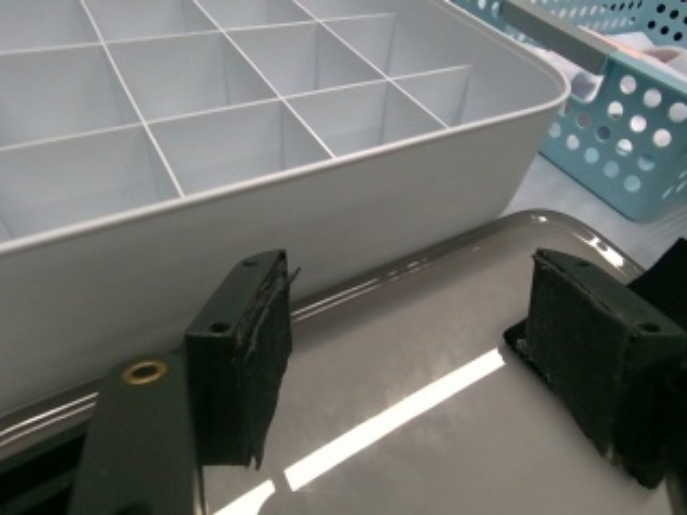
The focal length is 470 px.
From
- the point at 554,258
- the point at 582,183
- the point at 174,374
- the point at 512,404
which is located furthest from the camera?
the point at 582,183

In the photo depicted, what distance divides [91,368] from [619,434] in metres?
0.162

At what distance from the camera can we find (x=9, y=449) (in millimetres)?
155

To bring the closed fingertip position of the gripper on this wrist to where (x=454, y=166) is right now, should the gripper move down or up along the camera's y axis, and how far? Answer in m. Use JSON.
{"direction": "up", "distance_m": 0.045}

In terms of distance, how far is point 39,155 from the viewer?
0.593 ft

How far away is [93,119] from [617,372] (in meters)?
0.274

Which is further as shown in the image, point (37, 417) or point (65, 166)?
point (65, 166)

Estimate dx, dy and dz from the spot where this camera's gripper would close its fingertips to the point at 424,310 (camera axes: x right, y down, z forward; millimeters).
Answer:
(23, 17, 100)

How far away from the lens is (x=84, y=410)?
0.542 ft

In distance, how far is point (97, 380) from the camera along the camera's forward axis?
0.563 ft

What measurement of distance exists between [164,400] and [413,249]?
177mm

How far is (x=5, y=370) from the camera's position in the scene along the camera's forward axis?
0.477 ft

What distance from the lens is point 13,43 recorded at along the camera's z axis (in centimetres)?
27.7

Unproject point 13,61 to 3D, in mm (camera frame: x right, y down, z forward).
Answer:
(-154, -92, 223)

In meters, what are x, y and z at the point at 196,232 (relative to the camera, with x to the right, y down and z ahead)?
(-0.044, -0.007, 0.143)

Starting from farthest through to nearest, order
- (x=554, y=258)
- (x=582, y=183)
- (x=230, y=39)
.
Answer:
1. (x=582, y=183)
2. (x=230, y=39)
3. (x=554, y=258)

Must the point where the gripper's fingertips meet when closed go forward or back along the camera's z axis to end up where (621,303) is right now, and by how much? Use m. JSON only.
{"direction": "back", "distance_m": 0.039}

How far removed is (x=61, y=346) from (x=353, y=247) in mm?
109

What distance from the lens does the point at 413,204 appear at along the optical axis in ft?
0.644

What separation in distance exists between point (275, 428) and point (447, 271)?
0.112 m

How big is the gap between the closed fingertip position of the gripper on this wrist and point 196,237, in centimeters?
6.8

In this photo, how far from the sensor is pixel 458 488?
0.161 m

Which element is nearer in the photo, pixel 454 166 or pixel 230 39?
pixel 454 166

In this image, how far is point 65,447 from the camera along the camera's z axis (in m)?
0.063

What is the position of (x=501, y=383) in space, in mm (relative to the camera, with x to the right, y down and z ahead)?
(66, 52, 191)

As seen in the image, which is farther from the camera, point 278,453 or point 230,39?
point 230,39

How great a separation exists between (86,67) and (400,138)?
0.164 metres
